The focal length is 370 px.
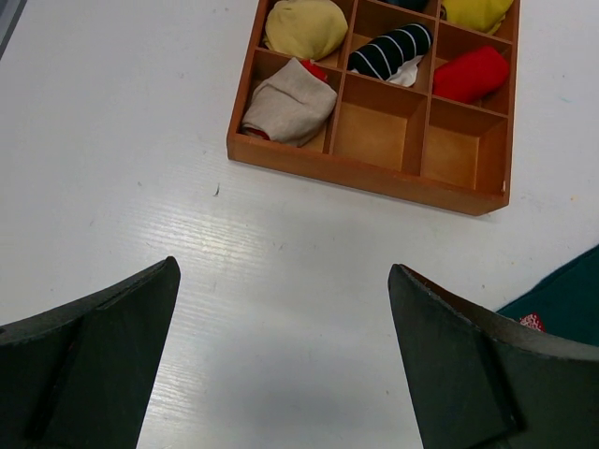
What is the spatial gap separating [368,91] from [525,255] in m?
0.236

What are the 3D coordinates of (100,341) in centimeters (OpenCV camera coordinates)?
(-4.9, 2.9, 9.1)

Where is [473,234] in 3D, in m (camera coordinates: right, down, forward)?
(0.180, 0.008, 0.375)

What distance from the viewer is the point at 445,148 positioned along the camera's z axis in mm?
384

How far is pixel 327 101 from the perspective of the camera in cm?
32.5

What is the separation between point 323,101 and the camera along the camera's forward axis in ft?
1.063

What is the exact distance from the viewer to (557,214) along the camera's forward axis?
395mm

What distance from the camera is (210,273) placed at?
32.9 cm

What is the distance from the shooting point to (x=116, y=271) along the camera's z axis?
0.317m

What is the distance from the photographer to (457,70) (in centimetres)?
35.1

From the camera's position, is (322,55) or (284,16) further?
(322,55)

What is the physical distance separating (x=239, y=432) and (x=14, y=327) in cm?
27.5

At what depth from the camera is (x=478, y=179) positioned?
0.377 m

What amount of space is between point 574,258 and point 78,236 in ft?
1.620

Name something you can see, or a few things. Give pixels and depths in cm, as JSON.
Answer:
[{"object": "beige sock", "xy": [288, 103], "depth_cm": 31.8}, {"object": "tray", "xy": [365, 178], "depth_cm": 33.7}]

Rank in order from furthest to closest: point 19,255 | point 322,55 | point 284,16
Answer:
point 322,55, point 284,16, point 19,255

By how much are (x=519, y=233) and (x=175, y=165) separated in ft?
1.171

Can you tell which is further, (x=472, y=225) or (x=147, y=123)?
(x=472, y=225)
